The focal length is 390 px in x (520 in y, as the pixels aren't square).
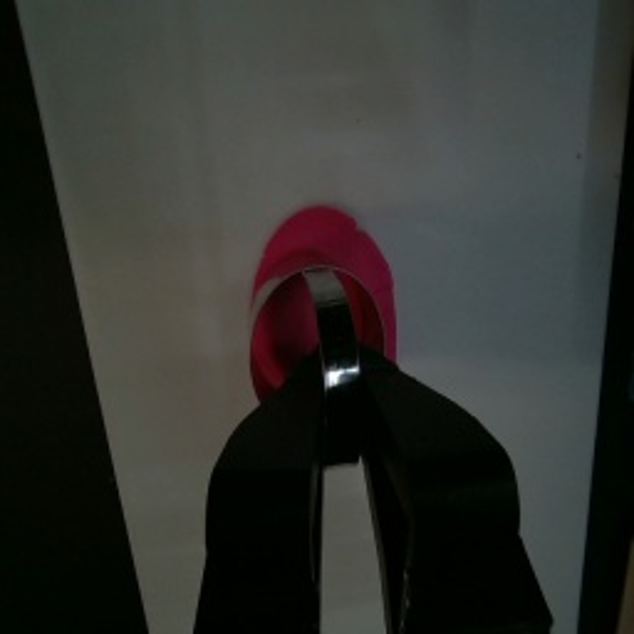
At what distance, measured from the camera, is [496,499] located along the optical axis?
2.76 inches

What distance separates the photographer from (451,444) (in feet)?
0.25

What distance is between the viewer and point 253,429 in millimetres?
87

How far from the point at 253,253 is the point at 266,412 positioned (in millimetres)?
137

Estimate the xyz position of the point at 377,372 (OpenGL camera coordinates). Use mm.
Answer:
(18, -12, -113)

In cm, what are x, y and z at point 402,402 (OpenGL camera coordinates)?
(2.1, -1.6, -9.5)

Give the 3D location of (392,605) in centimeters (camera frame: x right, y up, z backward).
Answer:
(2.0, -5.6, -10.1)

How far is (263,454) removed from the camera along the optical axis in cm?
7.8

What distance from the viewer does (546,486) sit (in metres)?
0.26

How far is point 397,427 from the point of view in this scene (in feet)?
0.28

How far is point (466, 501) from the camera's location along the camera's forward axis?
0.07 m

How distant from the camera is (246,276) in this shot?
0.735ft

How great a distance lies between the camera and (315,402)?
98 millimetres
